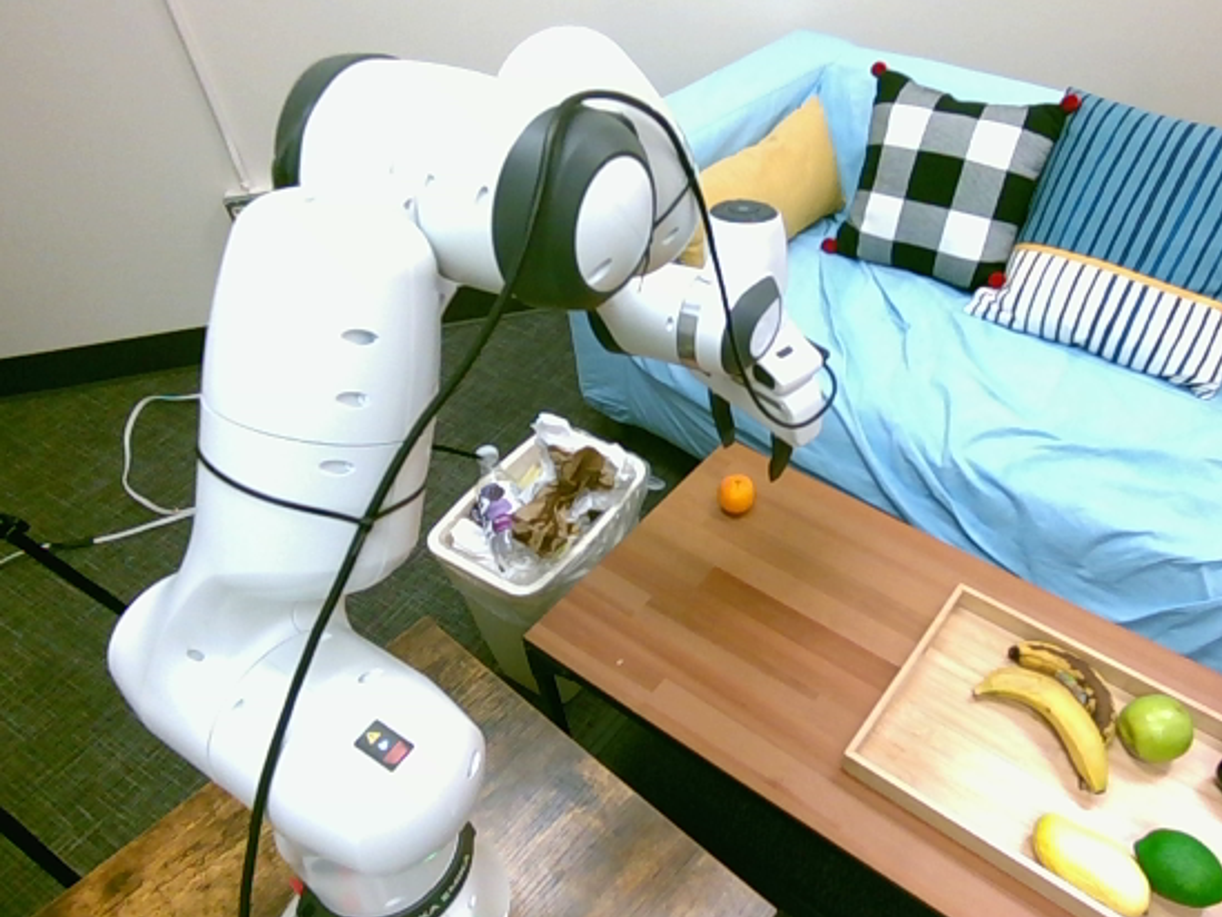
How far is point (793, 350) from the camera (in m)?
0.97
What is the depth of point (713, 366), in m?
0.86
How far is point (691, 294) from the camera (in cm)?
85.0
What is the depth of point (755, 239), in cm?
86.1
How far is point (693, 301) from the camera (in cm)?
84.7
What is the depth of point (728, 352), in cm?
84.7
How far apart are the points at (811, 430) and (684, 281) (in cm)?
23.8
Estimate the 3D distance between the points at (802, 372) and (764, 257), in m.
0.14
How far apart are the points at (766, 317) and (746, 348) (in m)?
0.04
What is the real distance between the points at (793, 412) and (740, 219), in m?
0.21
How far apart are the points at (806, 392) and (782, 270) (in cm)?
13.7
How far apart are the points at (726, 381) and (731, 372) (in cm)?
19.0
